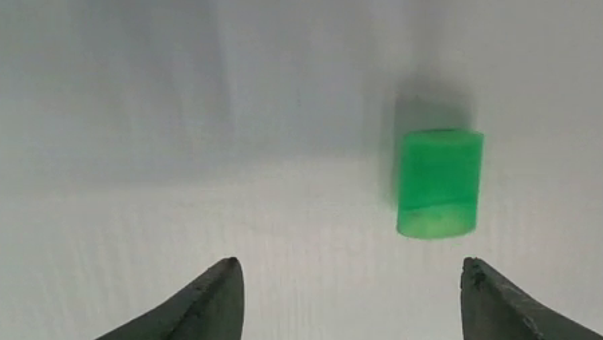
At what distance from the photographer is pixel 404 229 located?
0.17m

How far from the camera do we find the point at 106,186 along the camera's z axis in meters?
0.18

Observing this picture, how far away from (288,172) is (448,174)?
4.9cm

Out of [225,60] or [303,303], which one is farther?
[303,303]

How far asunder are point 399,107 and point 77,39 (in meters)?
0.09

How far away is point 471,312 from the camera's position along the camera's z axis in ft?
0.42

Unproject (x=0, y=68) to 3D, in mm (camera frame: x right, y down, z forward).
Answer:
(-81, -27, 166)

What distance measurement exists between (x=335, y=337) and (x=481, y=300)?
95 mm

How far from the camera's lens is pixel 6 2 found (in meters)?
0.16

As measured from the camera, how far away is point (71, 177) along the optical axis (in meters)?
0.18

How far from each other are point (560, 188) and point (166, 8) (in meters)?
0.14

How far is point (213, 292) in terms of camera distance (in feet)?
0.39

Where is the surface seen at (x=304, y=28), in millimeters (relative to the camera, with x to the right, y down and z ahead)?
(1, -40, 167)

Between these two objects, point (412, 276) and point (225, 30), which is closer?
point (225, 30)

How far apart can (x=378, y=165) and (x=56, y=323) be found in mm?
116

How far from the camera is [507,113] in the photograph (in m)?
0.18

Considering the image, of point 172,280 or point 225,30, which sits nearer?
point 225,30

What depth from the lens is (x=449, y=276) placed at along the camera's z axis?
0.644 ft

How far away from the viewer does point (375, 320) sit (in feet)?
0.66

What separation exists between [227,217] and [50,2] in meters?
0.08

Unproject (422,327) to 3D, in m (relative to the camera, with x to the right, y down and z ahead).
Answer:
(0.044, 0.057, 0.202)
